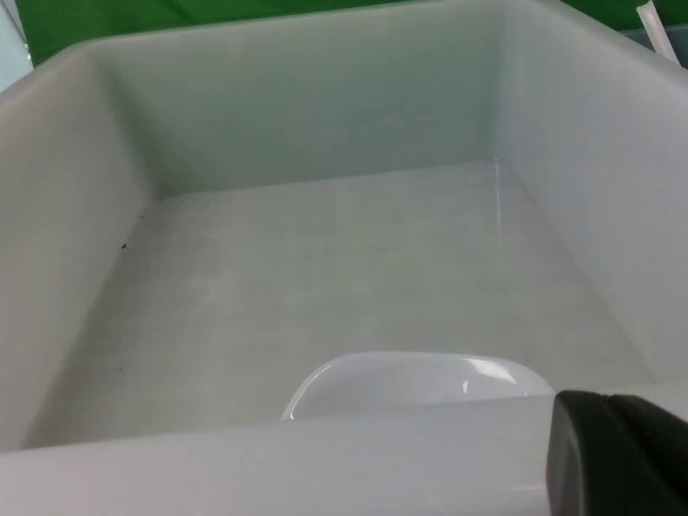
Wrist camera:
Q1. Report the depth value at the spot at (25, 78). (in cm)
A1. Approx. 47.8 centimeters

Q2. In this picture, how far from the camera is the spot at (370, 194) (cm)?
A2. Approx. 58.6 centimeters

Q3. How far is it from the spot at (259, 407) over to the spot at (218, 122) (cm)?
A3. Approx. 32.0 centimeters

